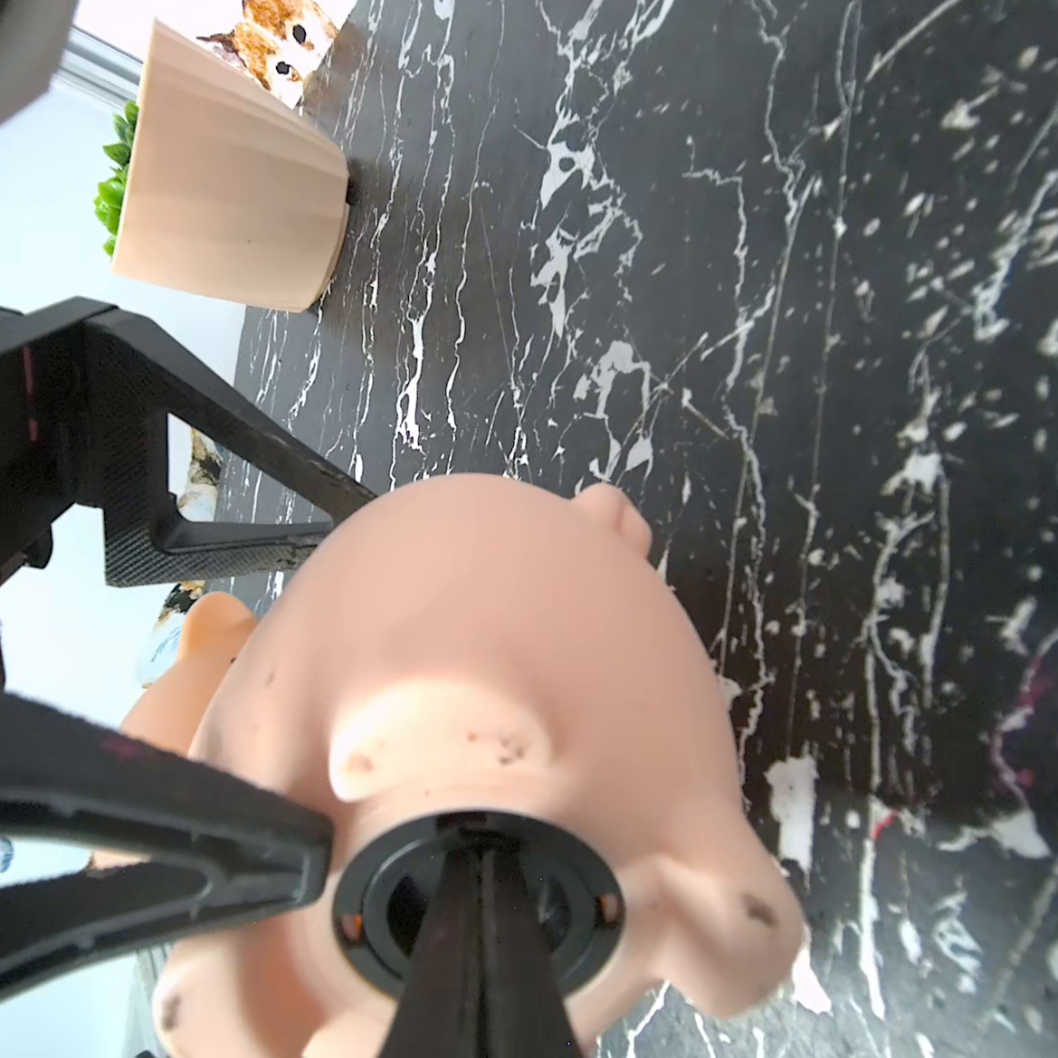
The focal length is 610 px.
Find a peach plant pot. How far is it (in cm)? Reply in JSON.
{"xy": [233, 211], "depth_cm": 34.6}
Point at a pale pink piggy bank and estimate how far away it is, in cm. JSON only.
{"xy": [473, 660], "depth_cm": 7.8}
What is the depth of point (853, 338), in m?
0.128
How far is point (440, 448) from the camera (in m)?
0.260
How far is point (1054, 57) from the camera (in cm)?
10.8
